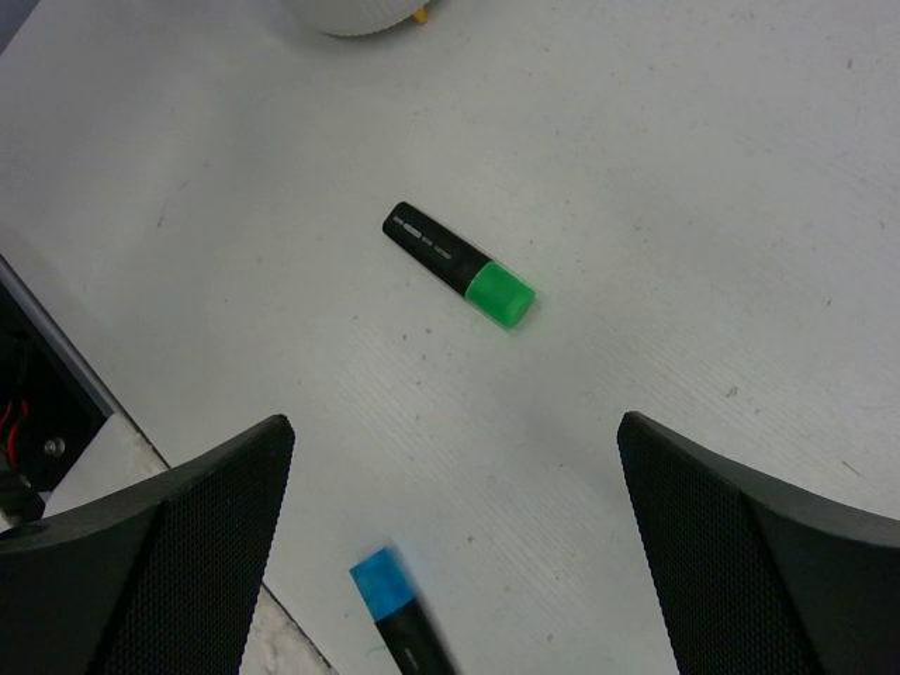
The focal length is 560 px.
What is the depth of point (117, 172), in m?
0.427
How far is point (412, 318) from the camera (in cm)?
33.9
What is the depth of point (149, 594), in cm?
8.0
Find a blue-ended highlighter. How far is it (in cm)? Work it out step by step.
Location: (401, 622)
Endpoints: (380, 630), (422, 609)
Size in pixels = sqrt((422 - 380)**2 + (630 - 609)**2) = 47 px
True size ~ 2.6 cm
Distance from the camera = focal length * true size / size in pixels = 560 * 2.6 / 47 = 31.0 cm
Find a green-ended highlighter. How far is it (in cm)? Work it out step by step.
Location: (454, 260)
Endpoints: (445, 281), (471, 244)
Size in pixels = sqrt((471 - 445)**2 + (281 - 244)**2) = 45 px
True size ~ 2.6 cm
Distance from the camera = focal length * true size / size in pixels = 560 * 2.6 / 45 = 32.4 cm
